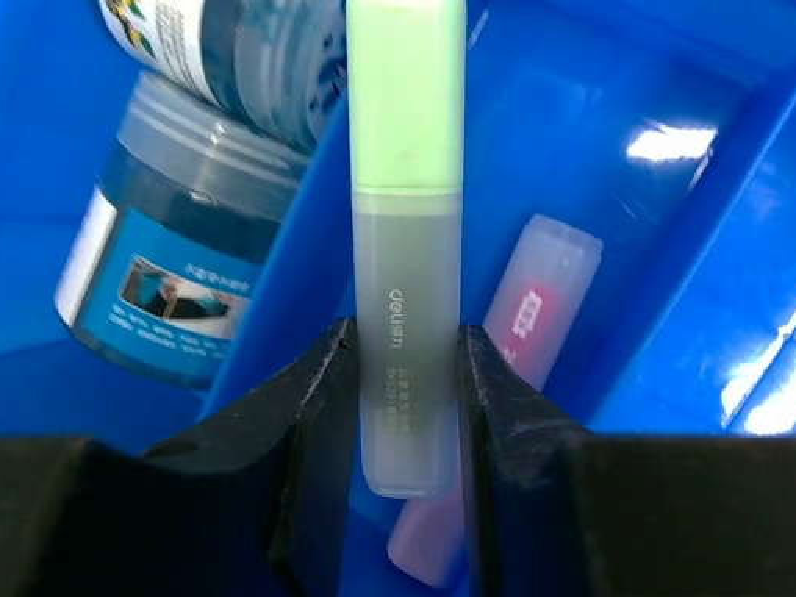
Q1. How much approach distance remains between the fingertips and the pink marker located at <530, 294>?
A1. Approx. 17mm.

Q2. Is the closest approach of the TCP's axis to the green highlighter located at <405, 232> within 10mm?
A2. No.

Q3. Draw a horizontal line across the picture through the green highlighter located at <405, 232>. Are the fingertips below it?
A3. Yes.

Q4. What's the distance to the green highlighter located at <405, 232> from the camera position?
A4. Approx. 125mm.

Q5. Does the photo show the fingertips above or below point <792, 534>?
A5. Above.

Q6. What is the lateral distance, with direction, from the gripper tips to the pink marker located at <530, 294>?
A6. 31mm right.

